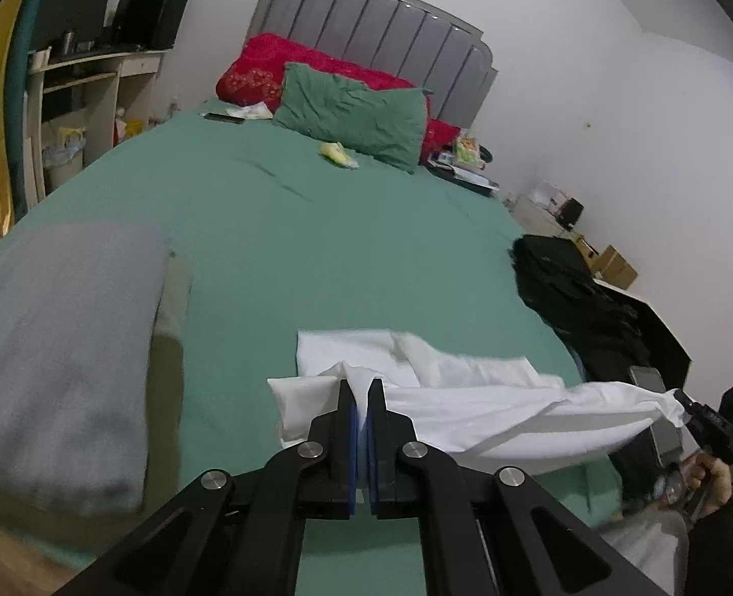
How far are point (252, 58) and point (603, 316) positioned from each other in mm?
1601

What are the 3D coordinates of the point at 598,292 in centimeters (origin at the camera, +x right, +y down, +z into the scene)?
(62.5, -2.0, 67.8)

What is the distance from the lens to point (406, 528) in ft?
0.829

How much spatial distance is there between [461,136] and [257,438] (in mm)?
1540

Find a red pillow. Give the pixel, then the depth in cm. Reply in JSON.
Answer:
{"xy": [256, 74], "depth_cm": 105.4}

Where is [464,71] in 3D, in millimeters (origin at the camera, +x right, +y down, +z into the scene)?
(591, -1336, 1438)

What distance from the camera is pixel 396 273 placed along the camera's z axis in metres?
0.575

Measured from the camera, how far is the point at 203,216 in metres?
0.485

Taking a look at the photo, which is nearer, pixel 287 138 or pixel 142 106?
pixel 287 138

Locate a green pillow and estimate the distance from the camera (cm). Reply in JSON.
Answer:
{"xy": [353, 115], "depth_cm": 106.3}

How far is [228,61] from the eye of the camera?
1267 millimetres

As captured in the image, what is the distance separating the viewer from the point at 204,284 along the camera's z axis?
380 mm

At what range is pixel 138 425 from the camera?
5.93 inches

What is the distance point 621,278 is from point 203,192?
82.85 inches

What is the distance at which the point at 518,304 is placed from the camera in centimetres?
68.7

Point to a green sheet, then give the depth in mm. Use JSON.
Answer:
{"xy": [312, 237], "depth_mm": 559}

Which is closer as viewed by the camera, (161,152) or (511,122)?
(161,152)

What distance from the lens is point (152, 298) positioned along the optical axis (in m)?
0.218

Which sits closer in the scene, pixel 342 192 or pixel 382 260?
pixel 382 260

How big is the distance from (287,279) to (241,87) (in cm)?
115.7
